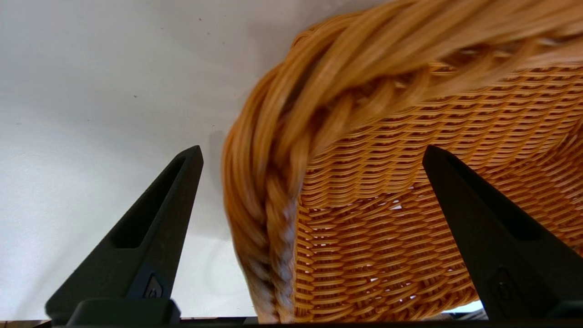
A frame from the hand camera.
the point at (489,308) depth value (metres) = 0.086
camera range to the point at (136,259) (metres) = 0.070
farther from viewpoint the point at (27,192) vs the point at (60,88) = point at (27,192)
the point at (128,98) camera distance (metres) = 0.130
the point at (218,108) depth (from camera) (metres) = 0.148
distance camera to the point at (31,112) (metres) = 0.122
